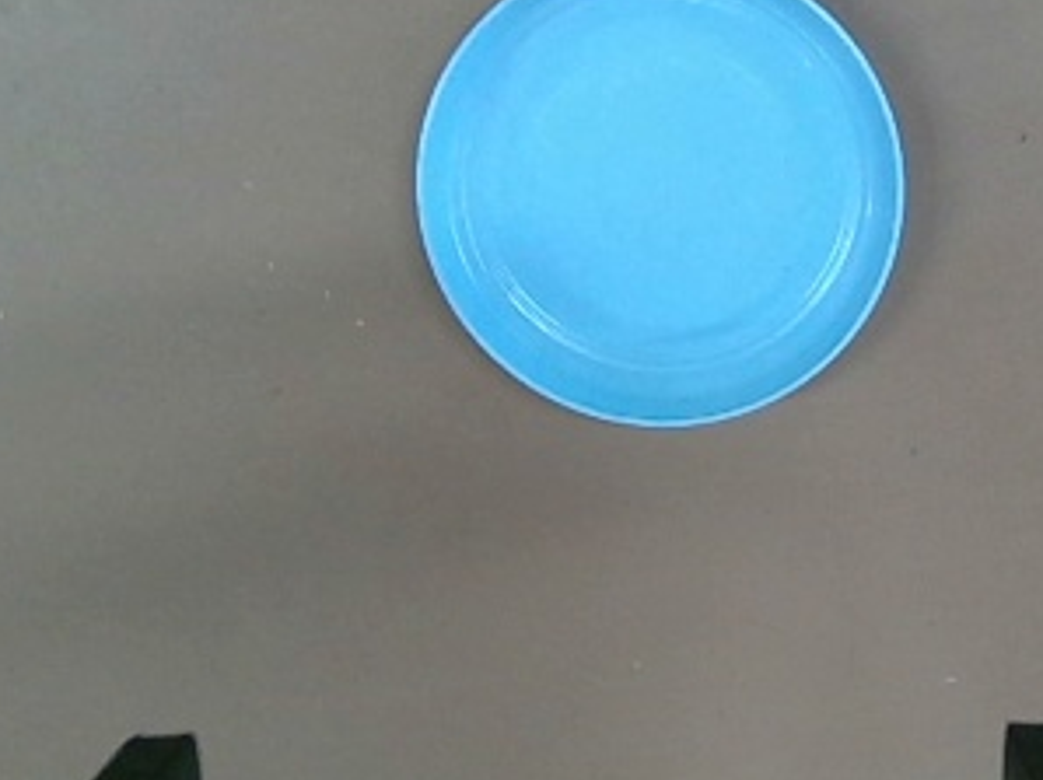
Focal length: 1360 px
Could you tell me the width of the blue plate at (x=659, y=183)?
[A] 19.7 cm
[B] 39.7 cm
[A]
Give me the depth of the blue plate at (x=659, y=183).
[A] 56.7 cm
[B] 108.4 cm
[A]
